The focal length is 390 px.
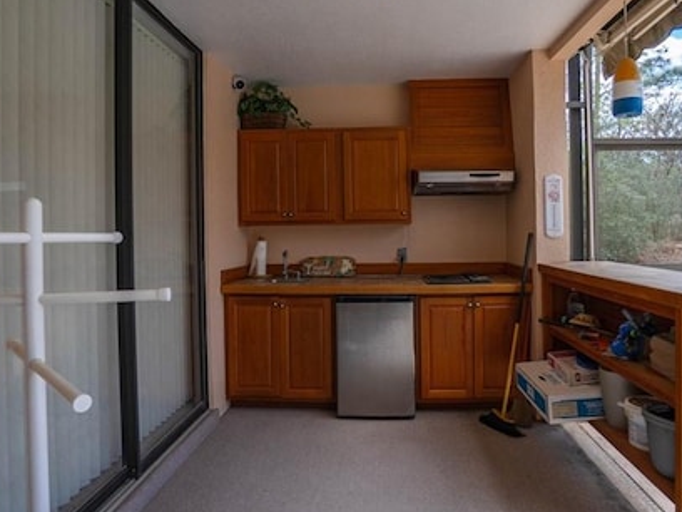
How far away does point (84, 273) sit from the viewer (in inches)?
69.3

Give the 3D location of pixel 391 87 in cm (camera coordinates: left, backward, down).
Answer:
(-45, -323, -144)

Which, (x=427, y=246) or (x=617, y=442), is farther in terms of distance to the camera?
(x=427, y=246)

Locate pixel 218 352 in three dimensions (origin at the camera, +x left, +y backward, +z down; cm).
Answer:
(82, -285, 64)

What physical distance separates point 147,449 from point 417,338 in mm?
1659

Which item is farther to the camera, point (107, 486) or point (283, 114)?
point (283, 114)

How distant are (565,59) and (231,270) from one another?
276 cm

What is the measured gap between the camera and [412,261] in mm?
3327

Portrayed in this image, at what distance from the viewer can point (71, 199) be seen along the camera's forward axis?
1.68 m

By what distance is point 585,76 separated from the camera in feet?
8.91

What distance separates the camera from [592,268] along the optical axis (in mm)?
2130

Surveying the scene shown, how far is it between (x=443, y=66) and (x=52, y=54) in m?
2.31

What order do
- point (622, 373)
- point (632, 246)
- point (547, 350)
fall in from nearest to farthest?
point (622, 373), point (547, 350), point (632, 246)

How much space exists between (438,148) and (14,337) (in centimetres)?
266

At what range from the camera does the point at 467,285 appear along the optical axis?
267 cm

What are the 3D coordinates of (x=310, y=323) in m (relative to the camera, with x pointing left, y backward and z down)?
(0.19, -2.83, 0.46)

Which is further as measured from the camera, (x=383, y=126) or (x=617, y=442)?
(x=383, y=126)

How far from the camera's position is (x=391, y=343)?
271 centimetres

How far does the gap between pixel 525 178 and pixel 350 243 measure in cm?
149

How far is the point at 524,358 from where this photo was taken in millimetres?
2650

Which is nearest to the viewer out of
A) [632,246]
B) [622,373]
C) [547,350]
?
[622,373]

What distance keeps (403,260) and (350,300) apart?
783 mm

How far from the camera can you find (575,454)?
2179 millimetres
